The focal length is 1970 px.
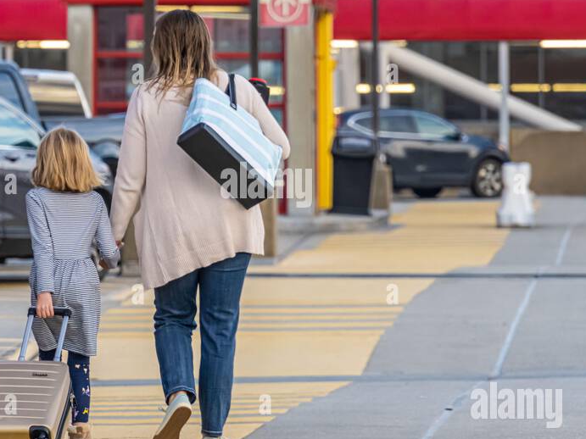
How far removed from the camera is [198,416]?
10.4m

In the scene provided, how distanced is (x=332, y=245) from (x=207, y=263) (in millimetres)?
15067

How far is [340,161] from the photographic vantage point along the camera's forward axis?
26810mm

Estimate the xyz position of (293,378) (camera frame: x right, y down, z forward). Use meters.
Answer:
(0.01, 0.99, 12.19)

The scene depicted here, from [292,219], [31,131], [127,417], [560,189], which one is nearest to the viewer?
[127,417]

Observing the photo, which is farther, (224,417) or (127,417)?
(127,417)

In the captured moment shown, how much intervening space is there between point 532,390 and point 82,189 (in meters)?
3.60

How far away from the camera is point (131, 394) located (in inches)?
454

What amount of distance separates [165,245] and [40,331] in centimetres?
83

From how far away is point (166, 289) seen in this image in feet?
27.1

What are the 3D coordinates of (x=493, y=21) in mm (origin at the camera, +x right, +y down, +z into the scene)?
(3762, -3722, 37064)

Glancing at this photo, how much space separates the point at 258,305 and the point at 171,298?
8280 millimetres

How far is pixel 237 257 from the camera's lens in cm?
833

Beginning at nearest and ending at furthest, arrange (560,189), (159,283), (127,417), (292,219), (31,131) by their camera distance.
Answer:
(159,283)
(127,417)
(31,131)
(292,219)
(560,189)

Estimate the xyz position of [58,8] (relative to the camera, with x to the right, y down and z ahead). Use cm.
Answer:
(-419, -376, 3508)

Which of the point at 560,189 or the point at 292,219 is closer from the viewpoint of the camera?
the point at 292,219

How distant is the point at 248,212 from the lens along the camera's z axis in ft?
27.4

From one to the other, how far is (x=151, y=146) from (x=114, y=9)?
18969 mm

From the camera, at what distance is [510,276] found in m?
18.5

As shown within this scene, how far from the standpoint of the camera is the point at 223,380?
8.39m

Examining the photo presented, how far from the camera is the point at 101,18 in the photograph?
27.0 meters

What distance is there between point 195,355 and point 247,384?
1.09 m

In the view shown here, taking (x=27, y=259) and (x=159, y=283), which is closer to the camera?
(x=159, y=283)
